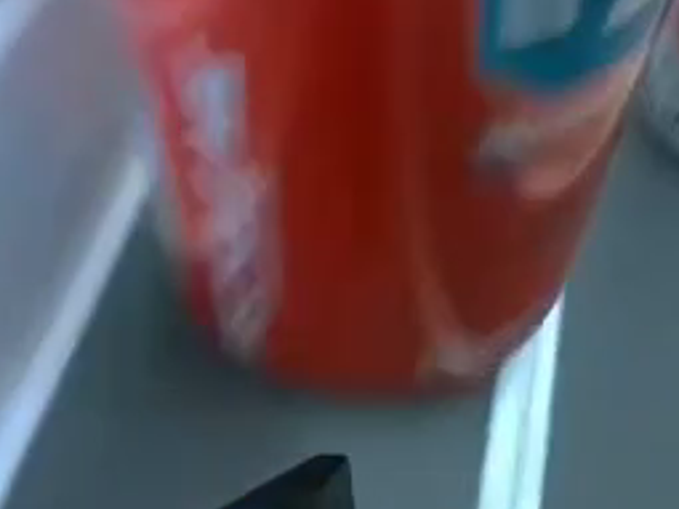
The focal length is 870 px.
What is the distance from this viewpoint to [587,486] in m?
0.166

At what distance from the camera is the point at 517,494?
0.161 metres

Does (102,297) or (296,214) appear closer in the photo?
(296,214)

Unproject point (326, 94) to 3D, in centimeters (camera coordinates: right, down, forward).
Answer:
(-0.1, -1.7, 10.0)

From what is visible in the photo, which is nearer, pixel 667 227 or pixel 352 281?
pixel 352 281

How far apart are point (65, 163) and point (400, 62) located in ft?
0.227

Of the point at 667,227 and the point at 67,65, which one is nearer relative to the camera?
the point at 67,65

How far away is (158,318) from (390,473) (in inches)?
1.79

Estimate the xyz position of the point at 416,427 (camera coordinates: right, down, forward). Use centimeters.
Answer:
(1.2, 2.8, 13.7)

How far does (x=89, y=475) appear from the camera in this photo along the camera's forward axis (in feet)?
0.424

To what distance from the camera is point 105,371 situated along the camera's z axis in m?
0.140

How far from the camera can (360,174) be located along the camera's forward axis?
4.30 inches

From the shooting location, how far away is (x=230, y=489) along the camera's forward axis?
12.8cm

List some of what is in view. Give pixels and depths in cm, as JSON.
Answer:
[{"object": "red can", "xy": [360, 97], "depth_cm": 9.9}]

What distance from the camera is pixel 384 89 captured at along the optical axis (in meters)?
0.098

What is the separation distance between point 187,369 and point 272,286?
22 millimetres

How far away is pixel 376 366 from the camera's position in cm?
13.7

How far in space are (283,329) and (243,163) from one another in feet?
0.108
